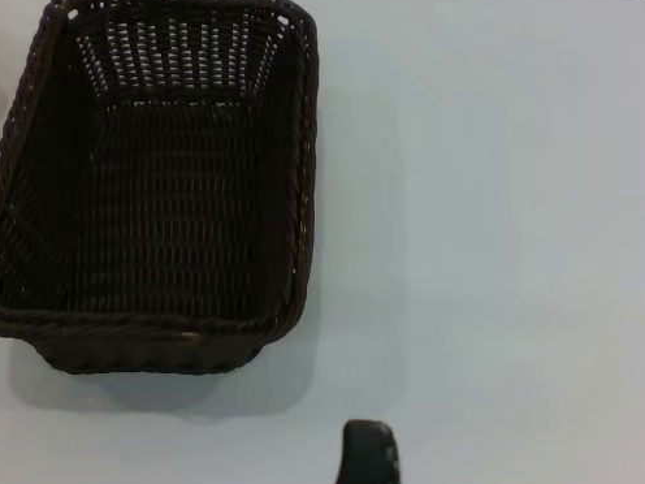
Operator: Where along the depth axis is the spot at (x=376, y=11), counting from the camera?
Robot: Estimated at 71.6 centimetres.
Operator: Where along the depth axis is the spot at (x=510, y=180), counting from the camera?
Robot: Estimated at 61.2 centimetres.
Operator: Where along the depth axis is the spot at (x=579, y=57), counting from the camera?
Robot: Estimated at 69.2 centimetres.
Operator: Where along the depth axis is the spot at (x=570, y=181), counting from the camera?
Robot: Estimated at 61.4 centimetres.
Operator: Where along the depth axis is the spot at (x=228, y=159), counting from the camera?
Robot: Estimated at 59.9 centimetres.
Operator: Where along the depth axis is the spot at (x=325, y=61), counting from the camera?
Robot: Estimated at 67.6 centimetres.
